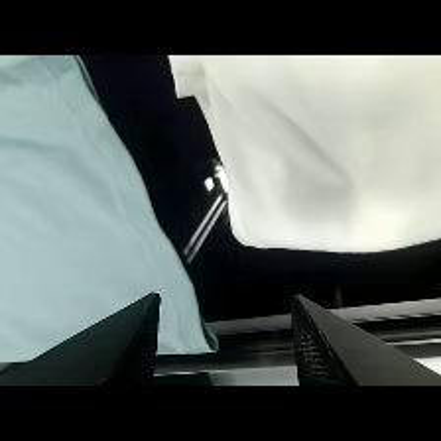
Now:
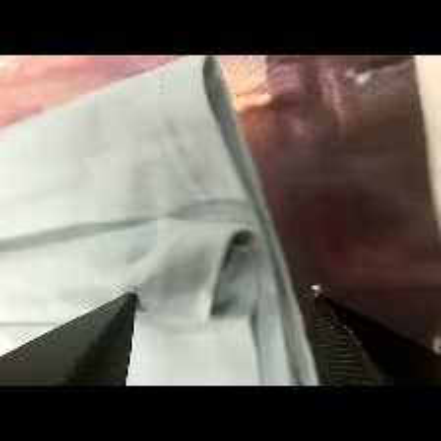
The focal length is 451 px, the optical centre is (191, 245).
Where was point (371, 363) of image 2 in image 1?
on the gripper
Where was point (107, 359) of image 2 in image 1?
on the gripper
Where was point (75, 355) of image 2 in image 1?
on the gripper
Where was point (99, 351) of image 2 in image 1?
on the gripper
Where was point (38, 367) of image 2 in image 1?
on the gripper
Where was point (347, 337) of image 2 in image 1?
on the gripper
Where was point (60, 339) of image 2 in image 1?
on the gripper
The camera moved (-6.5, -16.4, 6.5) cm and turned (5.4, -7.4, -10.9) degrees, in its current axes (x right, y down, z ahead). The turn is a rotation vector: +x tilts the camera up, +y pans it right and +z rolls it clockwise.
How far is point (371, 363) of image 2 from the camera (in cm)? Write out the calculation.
Same point in image 1: it moves with the camera, so can't triangulate
Estimated depth ≈ 13.3 cm
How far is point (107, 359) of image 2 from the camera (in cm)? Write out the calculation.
Same point in image 1: it moves with the camera, so can't triangulate
Estimated depth ≈ 14.4 cm
